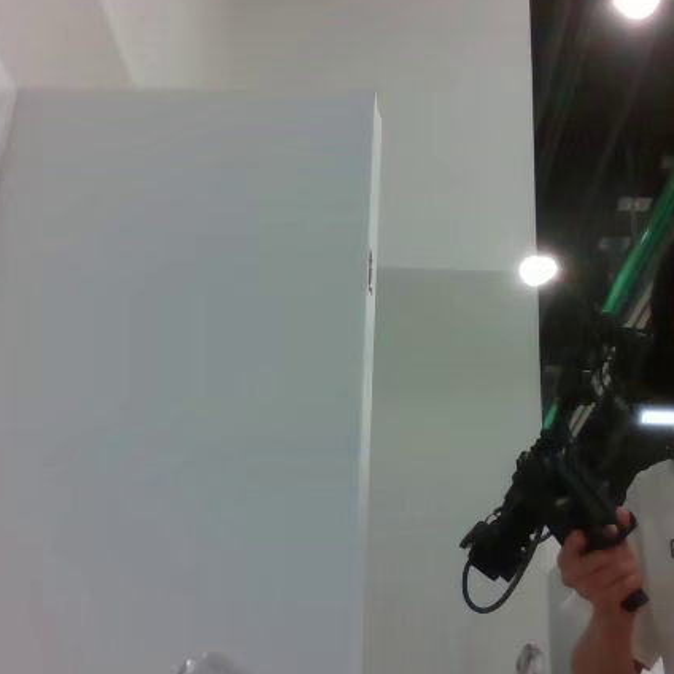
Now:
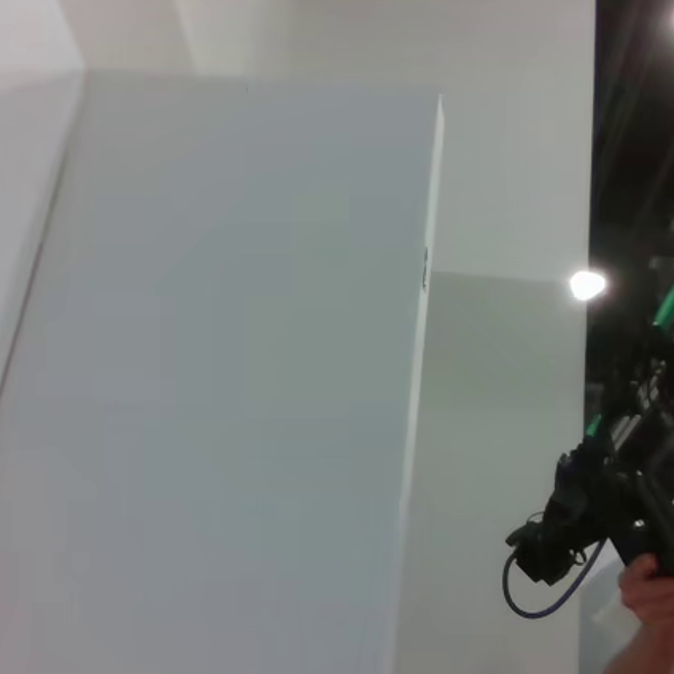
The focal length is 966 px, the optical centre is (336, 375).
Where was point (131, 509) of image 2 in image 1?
[87, 534]
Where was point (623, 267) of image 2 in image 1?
[573, 250]
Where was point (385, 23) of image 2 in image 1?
[321, 21]
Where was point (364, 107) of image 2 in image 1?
[301, 113]
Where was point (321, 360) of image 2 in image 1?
[272, 370]
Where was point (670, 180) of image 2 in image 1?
[614, 161]
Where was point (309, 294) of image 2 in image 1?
[255, 305]
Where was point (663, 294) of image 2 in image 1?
[614, 275]
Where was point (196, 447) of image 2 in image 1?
[150, 467]
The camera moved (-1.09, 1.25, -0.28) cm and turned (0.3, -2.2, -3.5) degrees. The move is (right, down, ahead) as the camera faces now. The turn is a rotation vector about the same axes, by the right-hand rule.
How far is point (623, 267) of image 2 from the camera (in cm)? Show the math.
In image 1: (573, 250)
Lens distortion: small
With the camera's turn undone = (573, 250) rotated by (-0.3, 2.2, 3.5) degrees = (620, 270)
Shift in x = 620 - 623 = -3 px, too small to triangulate
Estimated depth ~ 415.6 cm
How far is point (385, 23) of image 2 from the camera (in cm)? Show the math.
In image 1: (321, 21)
Lens distortion: small
With the camera's turn undone = (321, 21) rotated by (-0.3, 2.2, 3.5) degrees = (380, 27)
Shift in x = 380 - 385 = -5 px, too small to triangulate
Estimated depth ~ 220.9 cm
